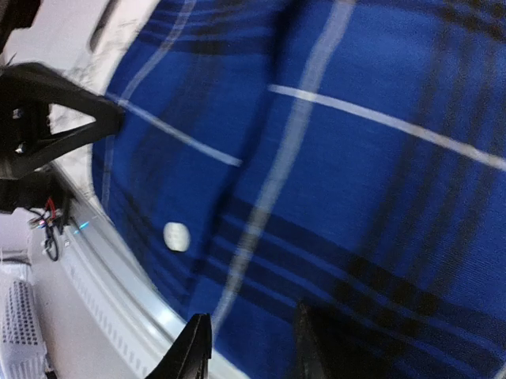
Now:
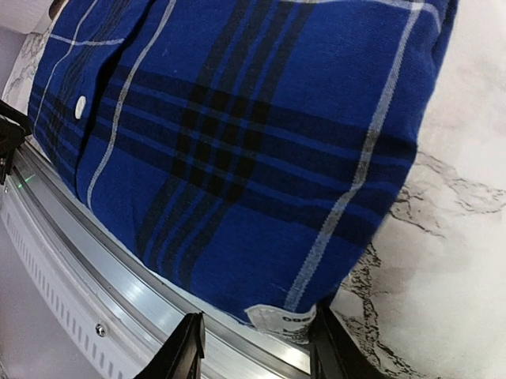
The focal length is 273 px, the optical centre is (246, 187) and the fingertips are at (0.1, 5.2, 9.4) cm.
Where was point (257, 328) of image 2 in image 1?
out of view
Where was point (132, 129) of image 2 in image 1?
[266, 285]
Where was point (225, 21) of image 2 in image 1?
[388, 169]
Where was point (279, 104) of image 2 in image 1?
[452, 301]
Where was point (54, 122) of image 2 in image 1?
[132, 227]
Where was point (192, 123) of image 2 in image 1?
[344, 297]
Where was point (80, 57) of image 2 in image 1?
[149, 144]
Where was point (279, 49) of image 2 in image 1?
[458, 229]
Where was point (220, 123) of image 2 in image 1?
[377, 305]
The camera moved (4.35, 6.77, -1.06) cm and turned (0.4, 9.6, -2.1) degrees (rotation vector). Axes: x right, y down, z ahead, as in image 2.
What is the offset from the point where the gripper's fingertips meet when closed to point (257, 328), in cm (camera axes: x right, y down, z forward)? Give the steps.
Same point in image 1: out of view, so can't triangulate
Depth ~ 7.9 cm
Right of the camera ~ 0.4 cm
Down from the camera ~ 4.5 cm
Offset = (right, down, depth) - fingertips = (0.4, 4.5, 7.9) - (0.1, 5.2, 9.4) = (0.3, -0.7, -1.5) cm
Would closing now pinch that exact spot? maybe
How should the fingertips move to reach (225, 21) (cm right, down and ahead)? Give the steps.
Same point in image 1: (388, 169)
Lens distortion: too large to triangulate
Depth ~ 9.5 cm
Right of the camera ~ -0.8 cm
Down from the camera ~ -6.7 cm
Offset = (right, down, depth) - fingertips = (-0.8, -6.7, 9.5) - (0.1, 5.2, 9.4) = (-0.9, -11.9, 0.1) cm
Would closing now pinch that exact spot? no
